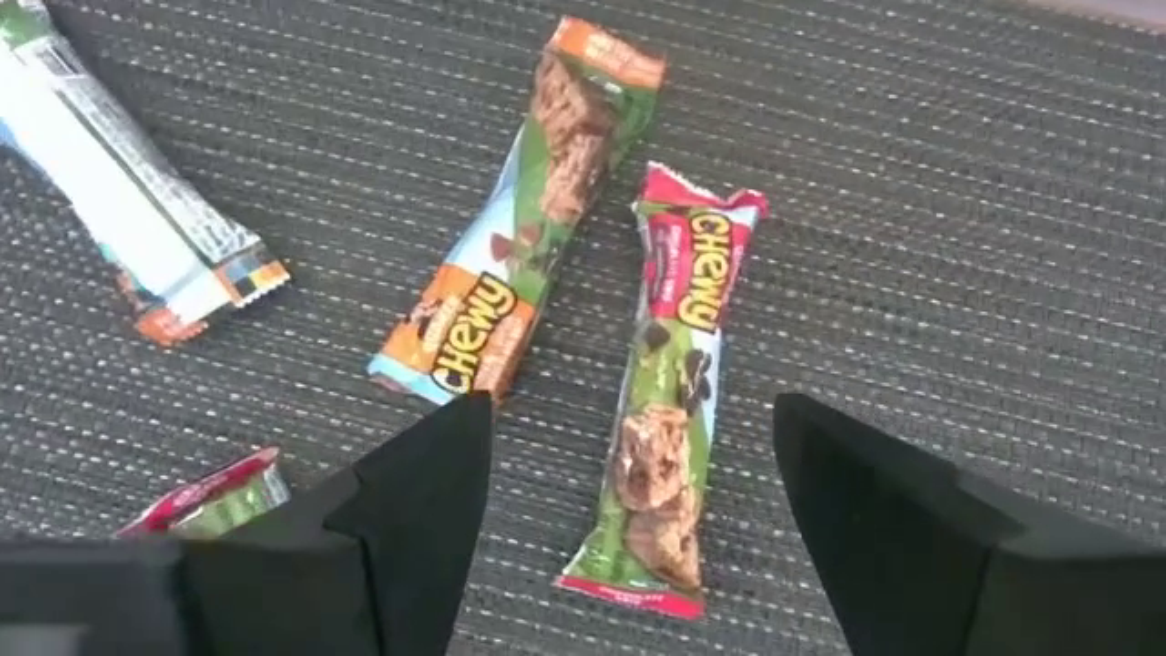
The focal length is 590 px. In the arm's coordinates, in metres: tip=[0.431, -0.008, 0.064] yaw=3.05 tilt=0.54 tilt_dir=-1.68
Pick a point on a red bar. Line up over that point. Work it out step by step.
Red bar: at (665, 410)
Going straight down, the gripper lands at: (622, 429)
Error right in the image ≈ 0.012 m
Error up in the image ≈ 0.005 m
Image right, in the arm's axes = (cos(yaw), sin(yaw)) = (cos(3.05), sin(3.05)) = (-0.996, 0.091)
Image up, in the arm's axes = (-sin(yaw), cos(yaw)) = (-0.091, -0.996)
Move = error right · image right + error up · image up = 0.012 · (-0.996, 0.091) + 0.005 · (-0.091, -0.996) = (-0.012, -0.004) m
Goal = tip + move = (0.431, -0.008) + (-0.012, -0.004) = (0.419, -0.012) m
Length of the move = √((-0.012)² + (-0.004)²) = 0.013 m
Lined up before moving (within 0.02 m)? 0.013 < 0.02, so yes
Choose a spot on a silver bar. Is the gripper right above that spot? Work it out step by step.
Silver bar: at (117, 174)
Going straight down, the gripper lands at: (622, 429)
Error right in the image ≈ -0.136 m
Error up in the image ≈ 0.066 m
Image right, in the arm's axes = (cos(yaw), sin(yaw)) = (cos(3.05), sin(3.05)) = (-0.996, 0.091)
Image up, in the arm's axes = (-sin(yaw), cos(yaw)) = (-0.091, -0.996)
Move = error right · image right + error up · image up = -0.136 · (-0.996, 0.091) + 0.066 · (-0.091, -0.996) = (0.129, -0.078) m
Goal = tip + move = (0.431, -0.008) + (0.129, -0.078) = (0.560, -0.086) m
Length of the move = √(0.129² + (-0.078)²) = 0.151 m
Lined up (within 0.02 m)? 0.151 ≥ 0.02, so no
